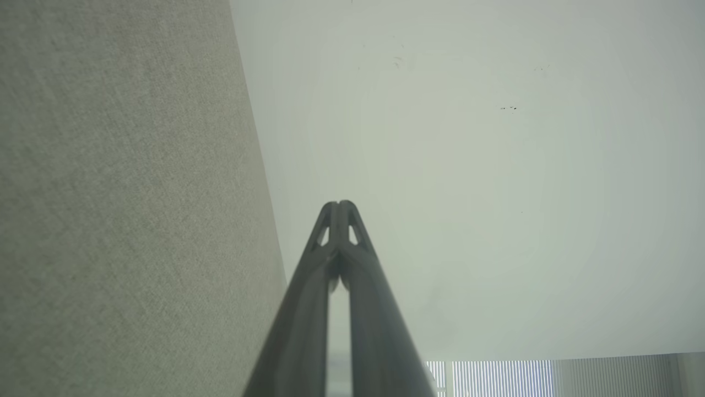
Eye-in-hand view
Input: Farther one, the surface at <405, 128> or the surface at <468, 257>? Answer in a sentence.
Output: My answer is the surface at <468, 257>.
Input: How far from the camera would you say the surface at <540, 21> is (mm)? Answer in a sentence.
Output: I'd estimate 514 millimeters.
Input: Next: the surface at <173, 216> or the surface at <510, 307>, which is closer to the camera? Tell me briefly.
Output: Looks like the surface at <173, 216>.
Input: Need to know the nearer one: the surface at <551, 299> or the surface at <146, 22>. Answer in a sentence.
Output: It looks like the surface at <146, 22> is nearer.
